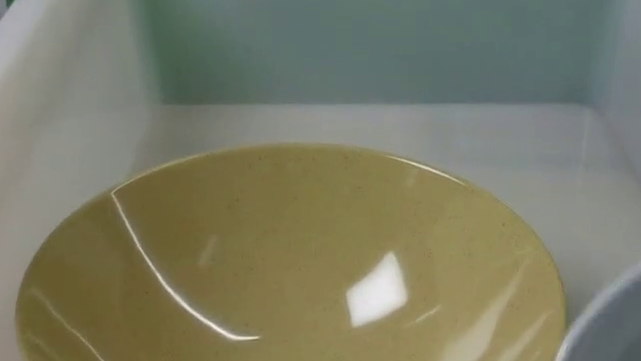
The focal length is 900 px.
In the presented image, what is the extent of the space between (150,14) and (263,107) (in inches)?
4.29

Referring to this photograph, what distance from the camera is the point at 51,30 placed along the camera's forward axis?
49.4 cm

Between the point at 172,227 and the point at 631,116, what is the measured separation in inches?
13.51

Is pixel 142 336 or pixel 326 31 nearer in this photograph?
pixel 142 336

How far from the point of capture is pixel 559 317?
0.36 metres

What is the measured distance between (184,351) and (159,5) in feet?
1.06

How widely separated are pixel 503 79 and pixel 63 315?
1.378 ft

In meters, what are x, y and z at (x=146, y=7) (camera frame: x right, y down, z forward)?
(-0.127, -0.126, 0.667)

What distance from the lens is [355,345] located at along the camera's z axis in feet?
1.44

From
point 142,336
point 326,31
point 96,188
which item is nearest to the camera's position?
point 142,336

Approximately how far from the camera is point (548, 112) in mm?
695

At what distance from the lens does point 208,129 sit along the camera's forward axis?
2.224 ft

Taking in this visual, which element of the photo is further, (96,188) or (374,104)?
(374,104)

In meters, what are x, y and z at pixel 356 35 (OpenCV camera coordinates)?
(0.027, -0.108, 0.675)

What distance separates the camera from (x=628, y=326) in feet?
1.19

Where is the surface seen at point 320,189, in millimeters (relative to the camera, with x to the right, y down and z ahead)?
(0, 5, 476)

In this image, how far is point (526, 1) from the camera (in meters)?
0.66

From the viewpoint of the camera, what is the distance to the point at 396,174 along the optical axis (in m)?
0.47

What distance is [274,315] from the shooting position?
453 millimetres

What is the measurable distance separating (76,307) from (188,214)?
0.09 meters

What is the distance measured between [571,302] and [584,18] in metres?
0.25

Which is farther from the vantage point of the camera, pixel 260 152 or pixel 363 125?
pixel 363 125

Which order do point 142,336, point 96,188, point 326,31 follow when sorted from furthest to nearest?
1. point 326,31
2. point 96,188
3. point 142,336
